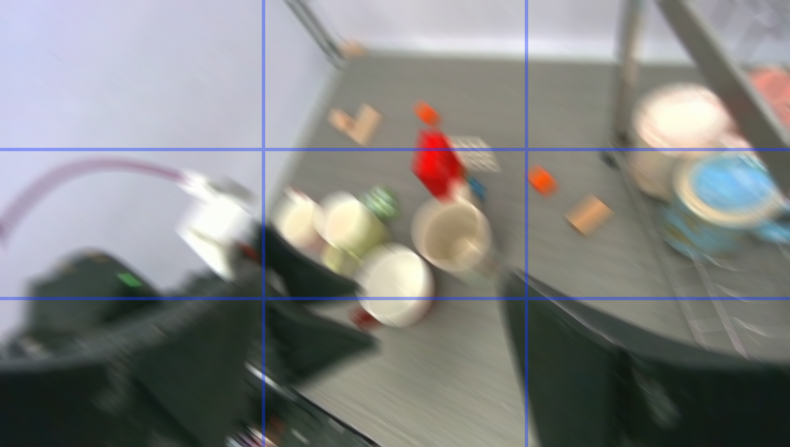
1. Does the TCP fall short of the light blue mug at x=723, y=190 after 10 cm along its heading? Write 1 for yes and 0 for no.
1
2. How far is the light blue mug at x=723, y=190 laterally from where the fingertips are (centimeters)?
32.4 cm right
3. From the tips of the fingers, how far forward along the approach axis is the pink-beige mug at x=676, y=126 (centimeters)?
27.0 cm
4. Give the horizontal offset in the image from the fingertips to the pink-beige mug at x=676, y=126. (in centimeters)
30.7 cm right
